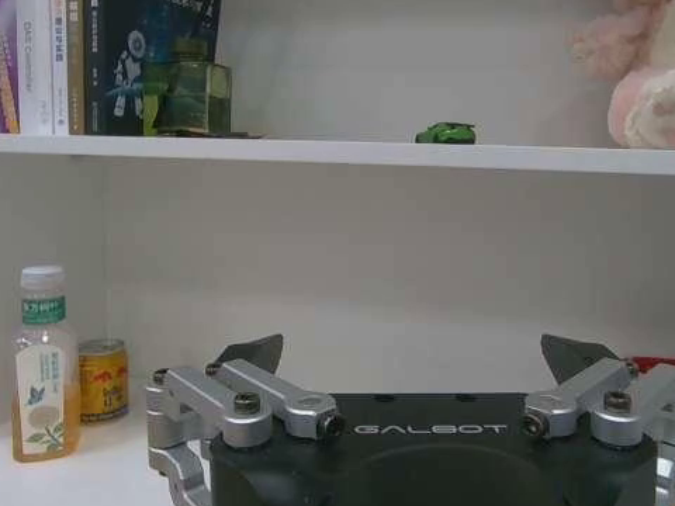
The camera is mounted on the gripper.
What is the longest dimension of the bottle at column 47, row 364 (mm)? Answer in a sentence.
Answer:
In the real world, the longest dimension of the bottle at column 47, row 364 is about 206 millimetres.
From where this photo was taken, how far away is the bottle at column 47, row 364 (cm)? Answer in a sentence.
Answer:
The distance between the lens and the bottle at column 47, row 364 is 57.4 centimetres.
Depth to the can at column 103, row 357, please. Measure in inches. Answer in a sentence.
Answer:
The camera is separated from the can at column 103, row 357 by 26.0 inches.
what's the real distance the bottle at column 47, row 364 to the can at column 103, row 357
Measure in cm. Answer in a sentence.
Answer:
The distance of the bottle at column 47, row 364 from the can at column 103, row 357 is about 8.9 centimetres.
